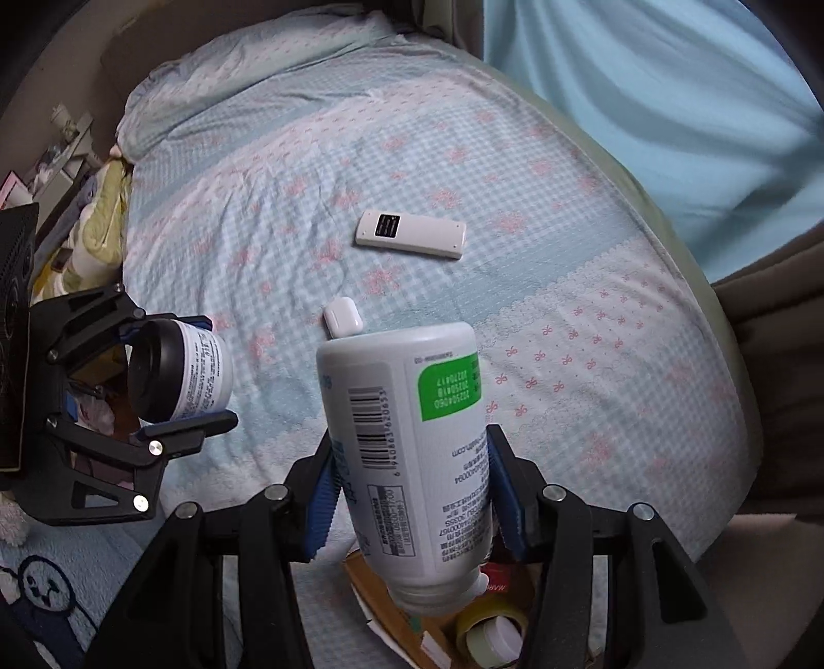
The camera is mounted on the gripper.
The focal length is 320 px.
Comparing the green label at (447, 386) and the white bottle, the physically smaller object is the green label.
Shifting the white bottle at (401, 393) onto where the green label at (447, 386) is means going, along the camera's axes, 1.1 cm right, 0.1 cm up and 0.3 cm forward.
